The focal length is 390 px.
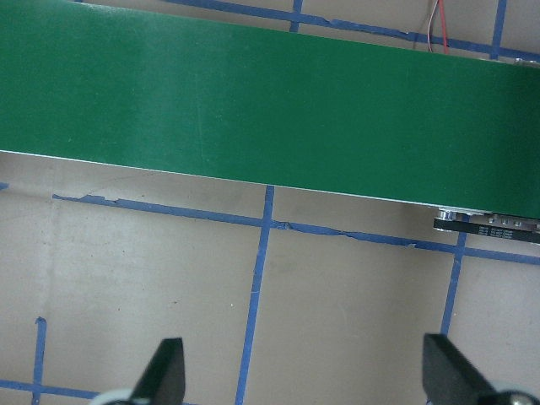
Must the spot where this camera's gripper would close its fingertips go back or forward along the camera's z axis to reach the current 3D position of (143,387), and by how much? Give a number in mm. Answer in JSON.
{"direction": "back", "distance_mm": 48}

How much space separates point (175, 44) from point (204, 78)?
42 mm

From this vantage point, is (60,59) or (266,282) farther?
(266,282)

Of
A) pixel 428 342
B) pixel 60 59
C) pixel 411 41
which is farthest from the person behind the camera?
pixel 411 41

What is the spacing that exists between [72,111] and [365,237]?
345 millimetres

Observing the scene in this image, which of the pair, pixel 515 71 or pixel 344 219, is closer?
pixel 515 71

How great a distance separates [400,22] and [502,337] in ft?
1.32

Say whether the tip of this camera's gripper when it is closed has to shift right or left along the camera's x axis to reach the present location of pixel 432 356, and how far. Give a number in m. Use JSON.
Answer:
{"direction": "right", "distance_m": 0.044}

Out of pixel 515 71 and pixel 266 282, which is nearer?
pixel 515 71

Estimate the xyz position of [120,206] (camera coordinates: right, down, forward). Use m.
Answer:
(-0.178, 0.004, 0.461)

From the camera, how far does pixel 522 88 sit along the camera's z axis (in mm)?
389

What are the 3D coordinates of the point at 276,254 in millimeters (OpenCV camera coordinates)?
(5, 62, 471)

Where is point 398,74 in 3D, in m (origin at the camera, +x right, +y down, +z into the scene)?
(0.125, -0.126, 0.385)

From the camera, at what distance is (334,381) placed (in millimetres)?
487

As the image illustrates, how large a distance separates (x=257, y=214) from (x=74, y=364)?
0.29 meters

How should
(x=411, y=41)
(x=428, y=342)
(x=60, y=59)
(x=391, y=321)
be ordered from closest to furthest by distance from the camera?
(x=428, y=342)
(x=60, y=59)
(x=411, y=41)
(x=391, y=321)

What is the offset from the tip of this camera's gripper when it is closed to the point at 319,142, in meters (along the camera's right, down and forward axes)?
(0.035, -0.117, 0.228)

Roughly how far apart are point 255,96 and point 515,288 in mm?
394

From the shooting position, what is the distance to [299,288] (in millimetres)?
476

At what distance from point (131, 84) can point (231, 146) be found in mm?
113

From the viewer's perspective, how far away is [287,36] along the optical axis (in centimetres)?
38.0

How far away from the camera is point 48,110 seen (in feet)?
1.24

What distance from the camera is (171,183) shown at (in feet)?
1.51

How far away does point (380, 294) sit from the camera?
48.0cm

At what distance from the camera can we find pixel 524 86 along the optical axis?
38.9 cm

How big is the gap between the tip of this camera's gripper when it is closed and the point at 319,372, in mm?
363

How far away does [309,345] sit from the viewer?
1.583 ft
